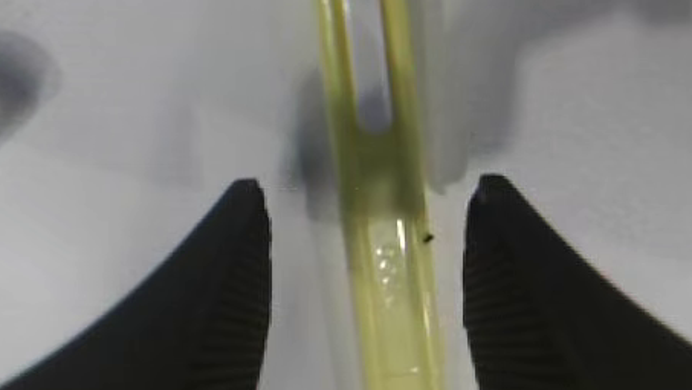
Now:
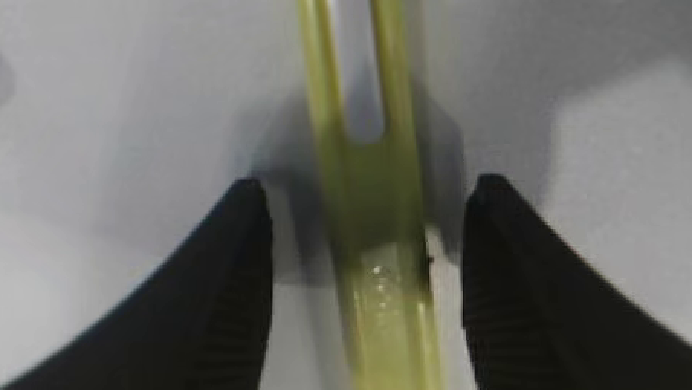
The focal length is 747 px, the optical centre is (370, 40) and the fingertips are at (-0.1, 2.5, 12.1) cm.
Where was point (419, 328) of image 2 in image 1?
[421, 297]
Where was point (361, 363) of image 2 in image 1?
[367, 331]
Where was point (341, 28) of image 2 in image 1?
[354, 29]
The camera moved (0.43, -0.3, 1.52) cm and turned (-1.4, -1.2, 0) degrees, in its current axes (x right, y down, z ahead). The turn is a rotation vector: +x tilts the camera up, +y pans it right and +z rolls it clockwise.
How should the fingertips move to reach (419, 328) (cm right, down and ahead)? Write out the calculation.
In image 1: (421, 297)
Lens distortion: small
Without the rotation = (421, 297) rotated by (1.4, 1.2, 0) degrees = (436, 277)
Disparity in y = 277 - 328 = -51 px
Pixels from centre = 277 - 40 = 237 px
Depth = (focal length · move down - pixels from centre · move ahead) / disparity = (747 · (-0.3) - 237 · 1.52) / (-51) = (-224.1 - 360.24) / (-51) = -584.34 / (-51) = 11.5 cm
Right of the camera = (x - centre x) · depth / focal length = (419 - 370) · 11.5 / 747 = 0.8 cm
Down from the camera = (y - centre y) · depth / focal length = (328 - 40) · 11.5 / 747 = 4.4 cm
From the fingertips = (right, down, depth) - fingertips = (0.8, 4.4, 11.5) - (-0.1, 2.5, 12.1) = (0.9, 1.9, -0.6) cm
Between the fingers? maybe
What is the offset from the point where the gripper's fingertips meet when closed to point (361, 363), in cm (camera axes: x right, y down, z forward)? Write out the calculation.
In image 1: (367, 331)
Lens distortion: small
Without the rotation = (367, 331) rotated by (1.4, 1.2, 0) degrees = (383, 310)
Disparity in y = 310 - 363 = -53 px
Pixels from centre = 310 - 40 = 270 px
Depth = (focal length · move down - pixels from centre · move ahead) / disparity = (747 · (-0.3) - 270 · 1.52) / (-53) = (-224.1 - 410.4) / (-53) = -634.5 / (-53) = 12.0 cm
Right of the camera = (x - centre x) · depth / focal length = (361 - 370) · 12.0 / 747 = -0.1 cm
Down from the camera = (y - centre y) · depth / focal length = (363 - 40) · 12.0 / 747 = 5.2 cm
From the fingertips = (right, down, depth) - fingertips = (-0.1, 5.2, 12.0) - (-0.1, 2.5, 12.1) = (0.0, 2.7, -0.1) cm
Between the fingers? no
